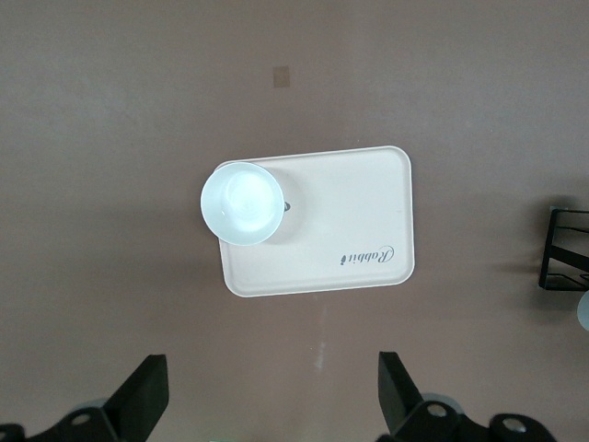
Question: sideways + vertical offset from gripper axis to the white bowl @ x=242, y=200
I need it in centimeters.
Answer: Left 7.3 cm, up 6.6 cm.

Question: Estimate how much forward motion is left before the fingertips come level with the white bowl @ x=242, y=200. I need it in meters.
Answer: 0.383 m.

